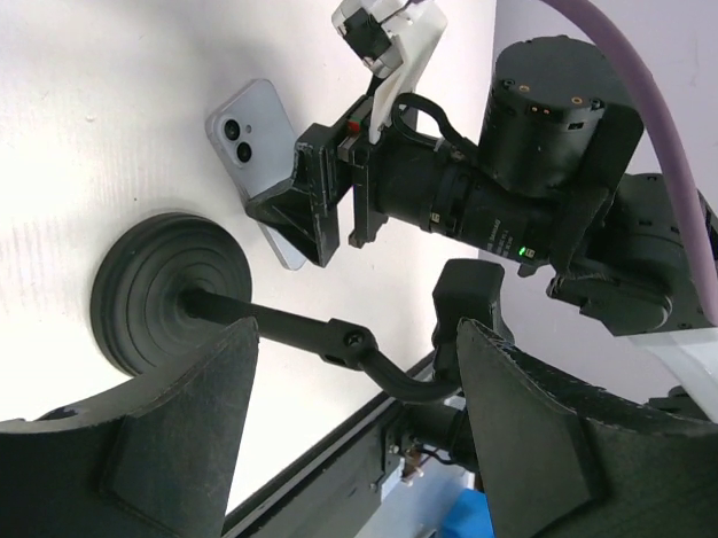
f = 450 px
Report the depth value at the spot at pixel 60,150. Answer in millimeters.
Looks like 230 millimeters.
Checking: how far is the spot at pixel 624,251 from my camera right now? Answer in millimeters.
The spot at pixel 624,251 sits about 226 millimeters away.
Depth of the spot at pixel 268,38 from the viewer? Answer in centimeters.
Estimated at 33.7 centimeters.
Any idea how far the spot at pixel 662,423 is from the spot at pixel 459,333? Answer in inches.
~3.5 inches
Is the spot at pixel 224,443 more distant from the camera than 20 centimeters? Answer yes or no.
No
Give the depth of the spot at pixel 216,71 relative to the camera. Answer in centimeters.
The camera is 30.3 centimeters from the spot at pixel 216,71.
